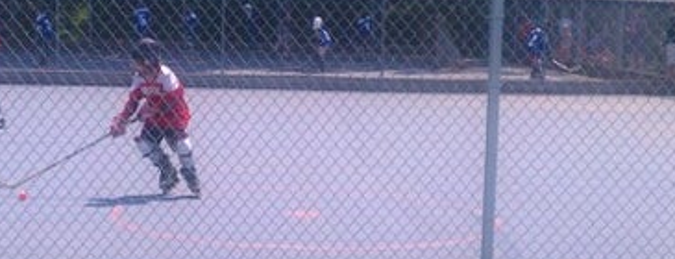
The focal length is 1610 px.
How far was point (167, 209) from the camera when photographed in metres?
12.4

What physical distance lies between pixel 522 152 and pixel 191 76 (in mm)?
4308

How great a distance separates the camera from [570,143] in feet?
59.7

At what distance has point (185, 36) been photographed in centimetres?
1397

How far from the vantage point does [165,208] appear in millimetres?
12475

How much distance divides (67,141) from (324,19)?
367 centimetres

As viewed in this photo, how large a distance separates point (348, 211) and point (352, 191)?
3.68 ft

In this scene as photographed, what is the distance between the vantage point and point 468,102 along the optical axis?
19088mm

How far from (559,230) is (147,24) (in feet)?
11.4

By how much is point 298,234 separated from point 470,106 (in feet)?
26.7

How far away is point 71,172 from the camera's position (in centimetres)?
1441

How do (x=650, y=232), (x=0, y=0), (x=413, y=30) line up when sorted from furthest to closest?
(x=0, y=0) > (x=413, y=30) > (x=650, y=232)

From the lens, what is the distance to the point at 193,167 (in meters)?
13.0

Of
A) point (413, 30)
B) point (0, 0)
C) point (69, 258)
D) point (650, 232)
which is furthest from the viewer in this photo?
point (0, 0)

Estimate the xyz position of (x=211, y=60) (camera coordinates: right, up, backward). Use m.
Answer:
(-1.14, 0.63, -14.64)

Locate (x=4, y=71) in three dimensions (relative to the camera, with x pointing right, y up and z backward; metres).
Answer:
(-3.92, 0.69, -18.88)

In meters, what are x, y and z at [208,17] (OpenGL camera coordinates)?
(-1.18, 1.02, -14.74)

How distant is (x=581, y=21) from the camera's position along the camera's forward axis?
17570 mm

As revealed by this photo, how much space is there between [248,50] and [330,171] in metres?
2.25

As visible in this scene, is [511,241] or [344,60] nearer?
[511,241]

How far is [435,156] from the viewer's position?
17.2 meters

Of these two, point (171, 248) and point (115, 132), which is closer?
point (171, 248)

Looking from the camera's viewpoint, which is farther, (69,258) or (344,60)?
(344,60)
